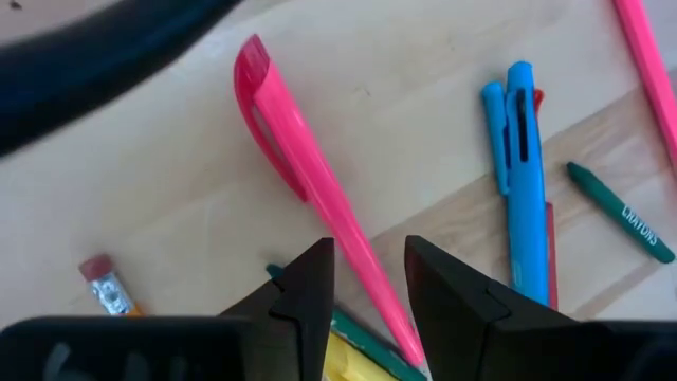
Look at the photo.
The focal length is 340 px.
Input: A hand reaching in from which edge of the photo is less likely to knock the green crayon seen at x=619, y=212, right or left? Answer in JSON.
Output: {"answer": "left"}
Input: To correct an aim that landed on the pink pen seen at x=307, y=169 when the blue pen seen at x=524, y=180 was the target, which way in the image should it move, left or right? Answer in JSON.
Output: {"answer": "right"}
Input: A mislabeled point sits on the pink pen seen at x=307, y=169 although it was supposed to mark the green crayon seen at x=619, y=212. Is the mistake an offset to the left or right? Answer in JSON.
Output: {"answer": "left"}
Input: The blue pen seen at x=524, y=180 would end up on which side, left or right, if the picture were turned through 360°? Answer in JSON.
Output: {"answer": "right"}
